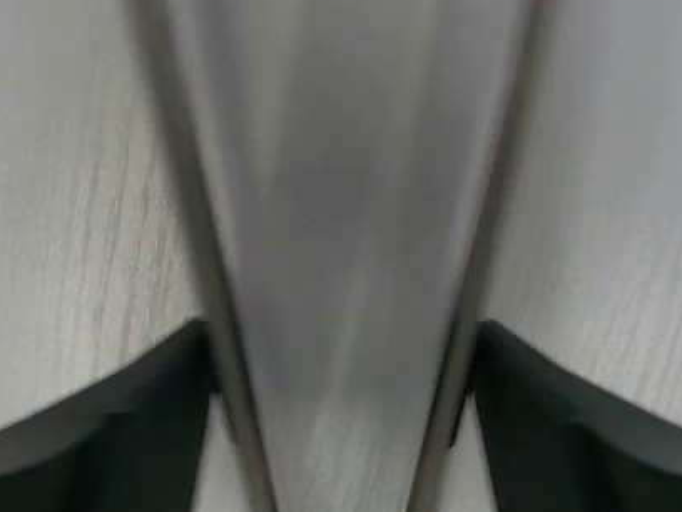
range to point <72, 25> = 14 cm.
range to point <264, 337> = 15 cm.
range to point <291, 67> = 14 cm.
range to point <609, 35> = 13 cm.
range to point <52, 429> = 9 cm.
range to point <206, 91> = 14 cm.
